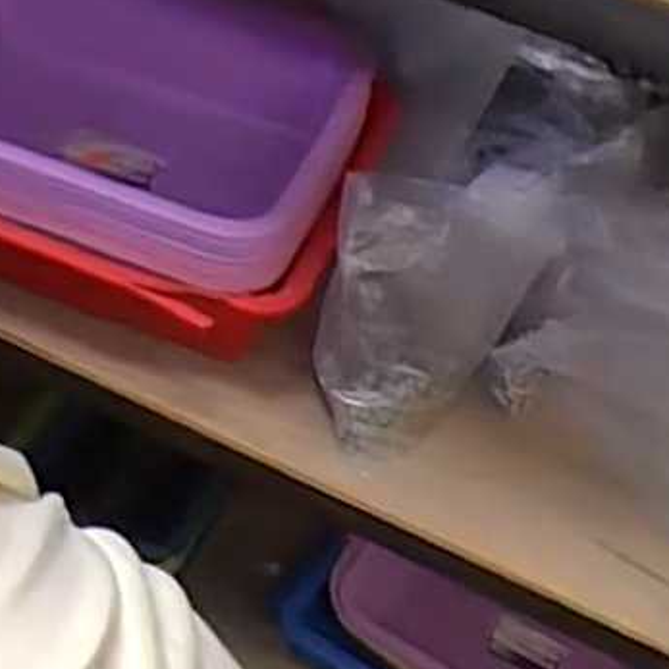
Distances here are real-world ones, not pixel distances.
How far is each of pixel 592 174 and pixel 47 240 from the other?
0.37m

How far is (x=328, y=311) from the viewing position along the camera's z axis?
745mm

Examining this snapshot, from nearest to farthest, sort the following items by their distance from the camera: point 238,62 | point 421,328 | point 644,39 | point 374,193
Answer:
point 644,39 < point 374,193 < point 421,328 < point 238,62

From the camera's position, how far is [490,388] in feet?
2.45

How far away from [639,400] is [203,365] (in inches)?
10.79

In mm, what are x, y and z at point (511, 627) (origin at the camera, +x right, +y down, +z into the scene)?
(163, 269, 1061)

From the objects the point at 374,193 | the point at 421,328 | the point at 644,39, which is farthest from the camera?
the point at 421,328

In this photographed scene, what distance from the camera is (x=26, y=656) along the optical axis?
6.52 inches

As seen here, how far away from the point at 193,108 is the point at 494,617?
0.54 metres

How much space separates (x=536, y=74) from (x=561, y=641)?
1.679 feet

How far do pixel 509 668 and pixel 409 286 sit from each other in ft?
1.69

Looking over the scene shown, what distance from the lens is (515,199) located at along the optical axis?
2.732 feet

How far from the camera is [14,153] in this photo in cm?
66.8

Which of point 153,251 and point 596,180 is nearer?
point 153,251

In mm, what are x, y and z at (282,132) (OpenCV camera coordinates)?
(-37, -142, 836)

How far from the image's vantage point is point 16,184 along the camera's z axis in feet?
2.22

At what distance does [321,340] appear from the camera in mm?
746

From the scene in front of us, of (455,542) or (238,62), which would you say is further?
(238,62)

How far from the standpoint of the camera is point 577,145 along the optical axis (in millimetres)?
833

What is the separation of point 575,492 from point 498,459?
0.05 m

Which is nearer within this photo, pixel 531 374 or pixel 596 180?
pixel 531 374

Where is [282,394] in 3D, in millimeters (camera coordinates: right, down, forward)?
(-33, 38, 748)

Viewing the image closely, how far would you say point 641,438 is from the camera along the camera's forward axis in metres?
0.72
